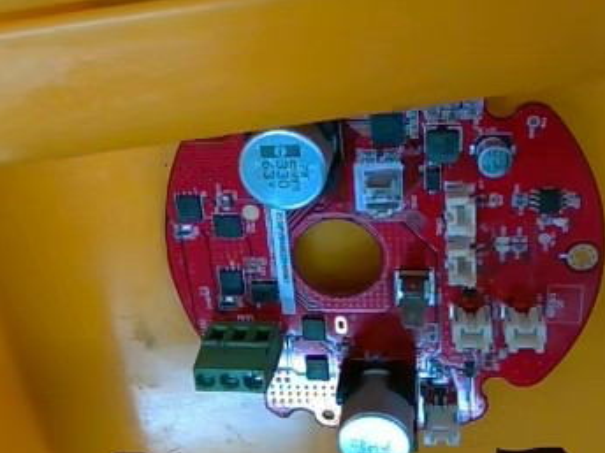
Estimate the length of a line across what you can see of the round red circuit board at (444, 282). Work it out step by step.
Actual size ≈ 9.0 cm
Opposite edges: (191, 319), (603, 259)
Size in pixels = √((603 - 191)² + (319 - 259)²) = 416 px
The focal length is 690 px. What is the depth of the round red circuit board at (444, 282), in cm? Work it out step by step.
Distance from the camera = focal length × actual size / size in pixels = 690 × 9.0 / 416 = 14.9 cm
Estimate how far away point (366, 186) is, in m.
0.138
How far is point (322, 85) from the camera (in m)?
0.074
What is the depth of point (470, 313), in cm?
14.5
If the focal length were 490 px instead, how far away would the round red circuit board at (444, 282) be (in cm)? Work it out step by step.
Distance from the camera = focal length × actual size / size in pixels = 490 × 9.0 / 416 = 10.6 cm
